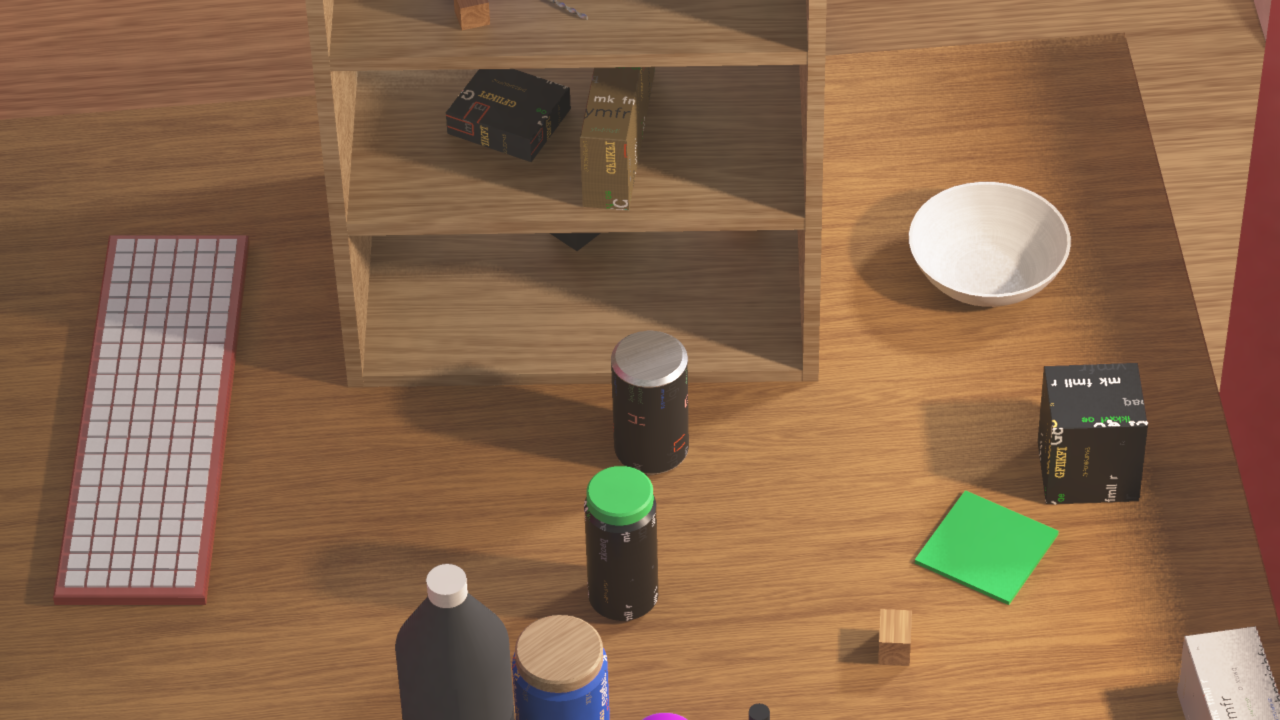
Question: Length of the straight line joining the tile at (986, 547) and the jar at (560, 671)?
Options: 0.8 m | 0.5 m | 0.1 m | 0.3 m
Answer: 0.5 m

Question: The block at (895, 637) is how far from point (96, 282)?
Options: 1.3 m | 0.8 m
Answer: 0.8 m

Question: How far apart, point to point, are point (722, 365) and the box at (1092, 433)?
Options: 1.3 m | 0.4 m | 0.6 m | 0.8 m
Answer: 0.4 m

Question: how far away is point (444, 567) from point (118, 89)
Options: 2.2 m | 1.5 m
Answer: 2.2 m

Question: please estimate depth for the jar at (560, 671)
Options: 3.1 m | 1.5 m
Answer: 3.1 m

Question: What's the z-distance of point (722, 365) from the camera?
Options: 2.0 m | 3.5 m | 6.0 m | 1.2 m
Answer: 3.5 m

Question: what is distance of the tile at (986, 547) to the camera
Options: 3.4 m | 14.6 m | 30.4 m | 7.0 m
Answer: 3.4 m

